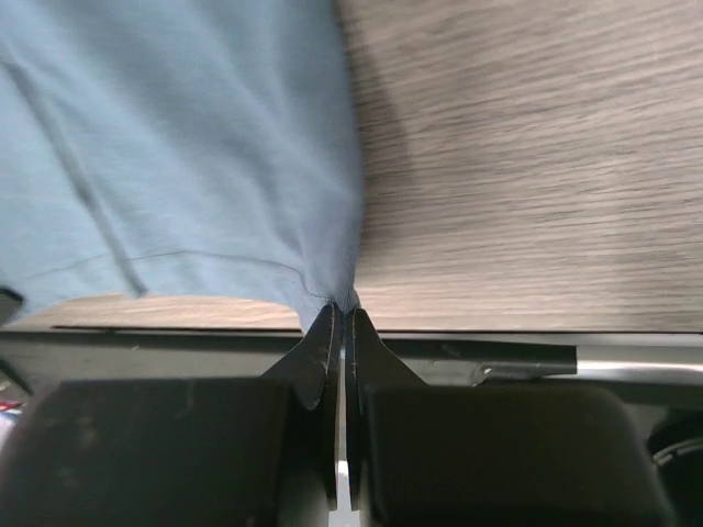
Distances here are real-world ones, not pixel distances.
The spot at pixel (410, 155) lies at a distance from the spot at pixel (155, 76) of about 9 centimeters.
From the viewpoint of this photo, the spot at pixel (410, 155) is 13 centimeters away.
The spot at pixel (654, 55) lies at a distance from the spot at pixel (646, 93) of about 1 centimeter.
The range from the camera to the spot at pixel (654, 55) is 10 centimeters.
